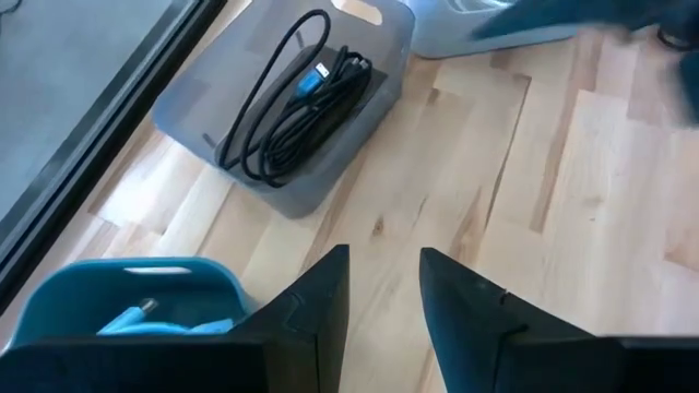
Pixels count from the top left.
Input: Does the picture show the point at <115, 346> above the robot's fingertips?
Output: No.
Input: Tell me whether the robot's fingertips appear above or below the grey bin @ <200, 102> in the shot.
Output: In the shot, the robot's fingertips are below the grey bin @ <200, 102>.
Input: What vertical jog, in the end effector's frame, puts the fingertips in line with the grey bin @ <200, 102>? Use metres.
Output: The up/down offset of the grey bin @ <200, 102> from the tool axis, in the tool frame, is 0.029 metres up.
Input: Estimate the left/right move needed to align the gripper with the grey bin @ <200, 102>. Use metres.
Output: The left/right displacement of the grey bin @ <200, 102> relative to the tool tip is 0.156 metres left.
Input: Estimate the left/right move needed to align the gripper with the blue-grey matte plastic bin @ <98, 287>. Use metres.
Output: The left/right displacement of the blue-grey matte plastic bin @ <98, 287> relative to the tool tip is 0.193 metres left.
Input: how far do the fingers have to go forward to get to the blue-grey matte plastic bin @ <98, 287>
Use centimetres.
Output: Projected onto the approach axis, the distance from the fingertips to the blue-grey matte plastic bin @ <98, 287> comes to 11.8 centimetres.
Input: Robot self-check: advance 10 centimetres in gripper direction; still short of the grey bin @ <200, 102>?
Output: yes
